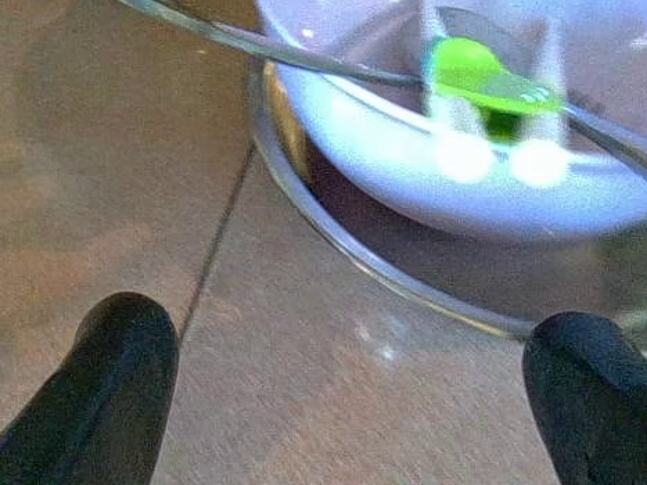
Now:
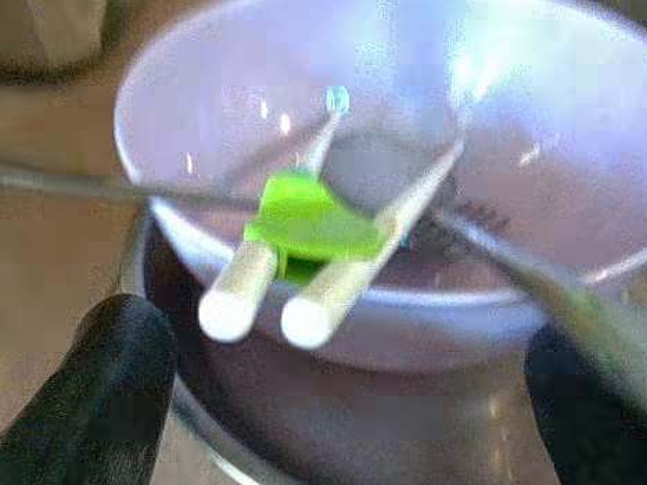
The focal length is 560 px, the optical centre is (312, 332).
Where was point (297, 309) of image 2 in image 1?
moved
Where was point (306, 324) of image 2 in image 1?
moved
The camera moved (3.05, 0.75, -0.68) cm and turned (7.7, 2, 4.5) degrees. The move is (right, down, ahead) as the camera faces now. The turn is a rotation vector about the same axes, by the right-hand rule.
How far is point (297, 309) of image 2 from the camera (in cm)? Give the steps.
In image 1: it moved, so can't triangulate
Estimated depth ≈ 8.3 cm
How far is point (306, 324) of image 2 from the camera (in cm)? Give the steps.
In image 1: it moved, so can't triangulate
Estimated depth ≈ 8.2 cm
